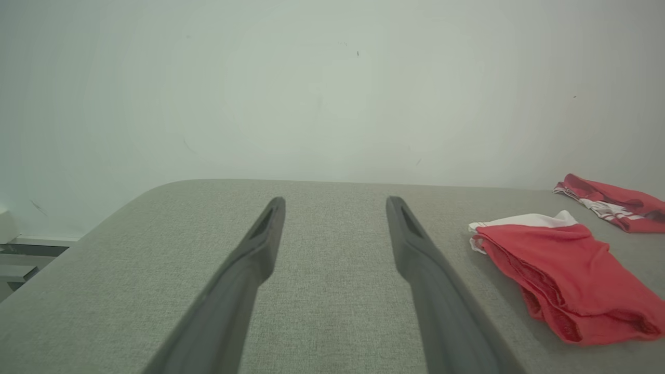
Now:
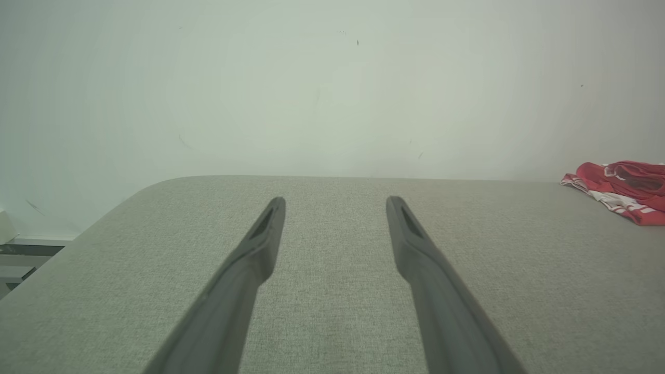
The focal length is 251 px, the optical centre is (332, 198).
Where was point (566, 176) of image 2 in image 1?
[559, 185]
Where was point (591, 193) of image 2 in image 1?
[582, 201]
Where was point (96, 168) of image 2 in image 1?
[101, 170]
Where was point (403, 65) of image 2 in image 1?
[402, 76]
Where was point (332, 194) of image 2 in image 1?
[331, 198]
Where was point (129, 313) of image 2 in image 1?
[137, 307]
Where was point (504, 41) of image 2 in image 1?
[498, 53]
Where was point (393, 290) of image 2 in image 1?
[387, 289]
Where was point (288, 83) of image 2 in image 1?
[290, 91]
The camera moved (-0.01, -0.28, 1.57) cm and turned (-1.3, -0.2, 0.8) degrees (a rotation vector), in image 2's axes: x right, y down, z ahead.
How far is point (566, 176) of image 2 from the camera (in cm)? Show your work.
Same point in image 1: (559, 185)
Lens distortion: too large to triangulate
Estimated depth ≈ 54.5 cm
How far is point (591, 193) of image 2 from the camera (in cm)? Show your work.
Same point in image 1: (582, 201)
Lens distortion: too large to triangulate
Estimated depth ≈ 46.1 cm
